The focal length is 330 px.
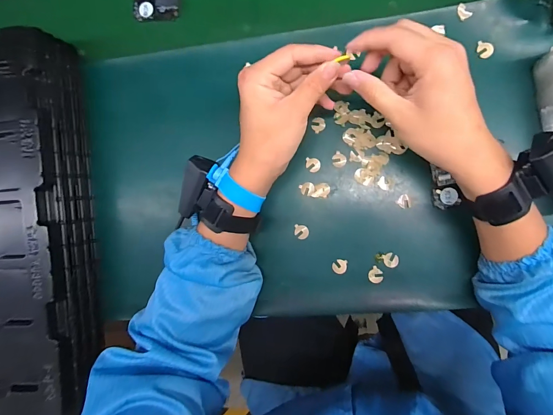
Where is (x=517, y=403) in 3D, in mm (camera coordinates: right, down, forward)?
(231, 188, 295)

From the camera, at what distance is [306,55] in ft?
1.012

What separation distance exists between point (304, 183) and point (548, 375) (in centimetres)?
30.9

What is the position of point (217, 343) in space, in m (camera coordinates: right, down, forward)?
(-0.073, 0.170, 0.417)

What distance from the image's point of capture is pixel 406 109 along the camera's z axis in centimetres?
28.0

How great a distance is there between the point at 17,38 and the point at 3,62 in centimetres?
4.3

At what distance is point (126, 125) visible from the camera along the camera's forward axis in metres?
0.459

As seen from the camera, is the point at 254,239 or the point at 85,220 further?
the point at 85,220

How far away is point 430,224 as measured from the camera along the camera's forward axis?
0.380m

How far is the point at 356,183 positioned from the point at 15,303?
0.449 meters

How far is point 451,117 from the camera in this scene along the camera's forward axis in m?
0.268

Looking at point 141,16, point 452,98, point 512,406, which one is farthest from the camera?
point 141,16

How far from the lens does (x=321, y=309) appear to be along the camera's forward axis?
16.19 inches

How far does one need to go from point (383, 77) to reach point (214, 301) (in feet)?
0.985

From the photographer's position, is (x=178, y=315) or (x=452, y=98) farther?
(x=178, y=315)

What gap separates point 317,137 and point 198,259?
0.202 meters

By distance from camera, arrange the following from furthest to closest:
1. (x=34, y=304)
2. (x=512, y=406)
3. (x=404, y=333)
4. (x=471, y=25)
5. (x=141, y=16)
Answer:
(x=404, y=333) → (x=141, y=16) → (x=34, y=304) → (x=471, y=25) → (x=512, y=406)

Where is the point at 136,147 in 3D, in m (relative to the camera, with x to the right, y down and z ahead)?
(-0.187, -0.081, 0.459)

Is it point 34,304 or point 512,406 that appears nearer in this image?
point 512,406

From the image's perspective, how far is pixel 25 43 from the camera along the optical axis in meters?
0.405

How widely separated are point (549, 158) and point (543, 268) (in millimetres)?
100

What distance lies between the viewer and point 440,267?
376mm

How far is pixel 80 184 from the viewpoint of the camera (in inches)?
18.19
